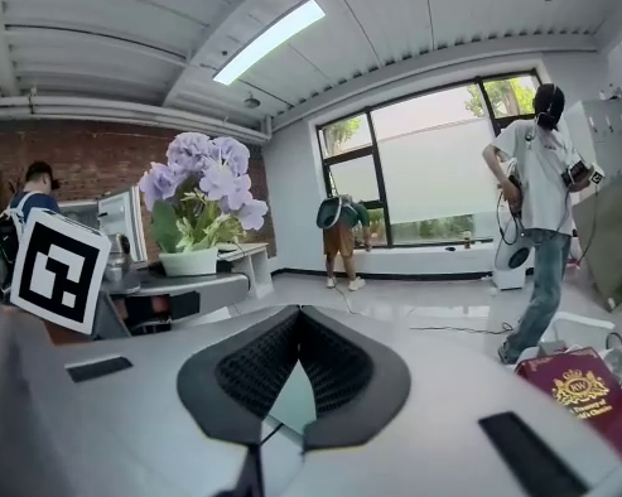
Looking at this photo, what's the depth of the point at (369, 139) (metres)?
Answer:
Approximately 2.528 metres.
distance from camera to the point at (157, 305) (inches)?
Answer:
4.9 inches or so.
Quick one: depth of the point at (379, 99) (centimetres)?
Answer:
Depth: 214.4 centimetres.
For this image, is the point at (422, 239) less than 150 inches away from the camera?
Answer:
yes
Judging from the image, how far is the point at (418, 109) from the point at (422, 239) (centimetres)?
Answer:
approx 186.2 centimetres
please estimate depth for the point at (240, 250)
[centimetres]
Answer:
It's 243.5 centimetres away.
